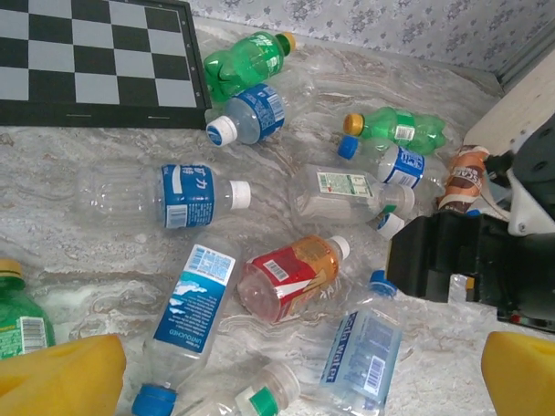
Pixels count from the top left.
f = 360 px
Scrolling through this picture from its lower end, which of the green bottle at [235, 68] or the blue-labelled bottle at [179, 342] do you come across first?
the blue-labelled bottle

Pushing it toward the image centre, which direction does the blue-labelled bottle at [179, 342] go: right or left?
right

